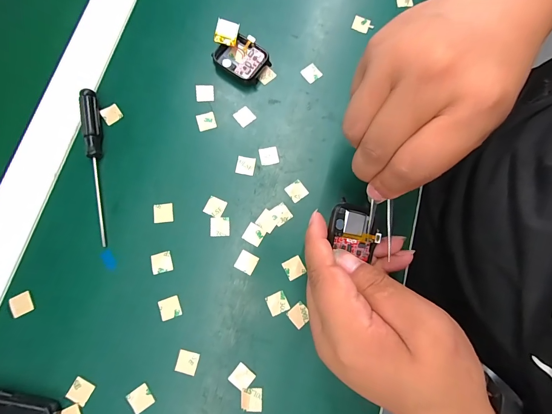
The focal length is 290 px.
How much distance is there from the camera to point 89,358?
0.217m

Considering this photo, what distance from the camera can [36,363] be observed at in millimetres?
214

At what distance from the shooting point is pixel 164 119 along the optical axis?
0.256m

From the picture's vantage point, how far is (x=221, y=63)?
259 mm

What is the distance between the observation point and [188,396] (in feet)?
0.703

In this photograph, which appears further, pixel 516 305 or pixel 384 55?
pixel 516 305

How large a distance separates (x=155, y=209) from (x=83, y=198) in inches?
2.29

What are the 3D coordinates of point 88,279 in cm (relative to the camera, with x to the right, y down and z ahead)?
(-14.5, 5.6, 22.6)

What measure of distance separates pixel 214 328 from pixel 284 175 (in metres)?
0.135

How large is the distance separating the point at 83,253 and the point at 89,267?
1.2 cm

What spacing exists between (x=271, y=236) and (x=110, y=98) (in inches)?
7.37

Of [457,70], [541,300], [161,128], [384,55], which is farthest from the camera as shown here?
[161,128]

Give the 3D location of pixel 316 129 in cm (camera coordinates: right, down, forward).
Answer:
(3.6, -6.9, 26.0)

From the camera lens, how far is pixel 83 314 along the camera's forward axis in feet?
0.730

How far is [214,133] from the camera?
10.08 inches

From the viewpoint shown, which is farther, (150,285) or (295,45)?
(295,45)

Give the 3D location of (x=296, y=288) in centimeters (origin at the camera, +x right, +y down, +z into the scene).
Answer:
(1.7, 6.5, 23.3)

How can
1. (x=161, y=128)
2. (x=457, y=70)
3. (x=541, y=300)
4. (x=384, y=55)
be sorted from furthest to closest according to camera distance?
(x=161, y=128) > (x=541, y=300) > (x=384, y=55) > (x=457, y=70)

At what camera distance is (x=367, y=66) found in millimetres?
160

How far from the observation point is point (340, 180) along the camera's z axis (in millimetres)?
250

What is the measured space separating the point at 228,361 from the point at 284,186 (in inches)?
5.66

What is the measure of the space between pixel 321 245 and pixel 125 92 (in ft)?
0.720

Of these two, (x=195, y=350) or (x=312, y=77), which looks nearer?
(x=195, y=350)
